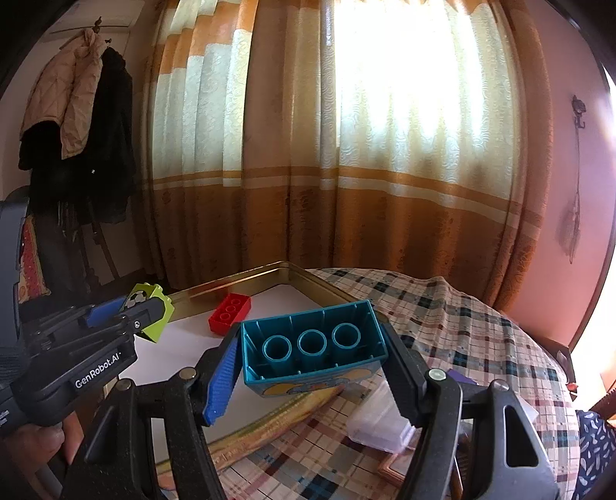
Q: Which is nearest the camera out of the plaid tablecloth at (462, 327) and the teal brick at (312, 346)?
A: teal brick
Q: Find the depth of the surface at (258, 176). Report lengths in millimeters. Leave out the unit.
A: 695
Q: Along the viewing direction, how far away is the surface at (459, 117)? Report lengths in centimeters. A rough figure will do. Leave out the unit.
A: 43
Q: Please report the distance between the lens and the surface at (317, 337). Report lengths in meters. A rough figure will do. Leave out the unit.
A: 0.10
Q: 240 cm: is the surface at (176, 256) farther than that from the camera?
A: no
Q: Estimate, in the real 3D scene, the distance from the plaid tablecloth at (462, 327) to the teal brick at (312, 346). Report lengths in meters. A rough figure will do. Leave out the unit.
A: 0.29
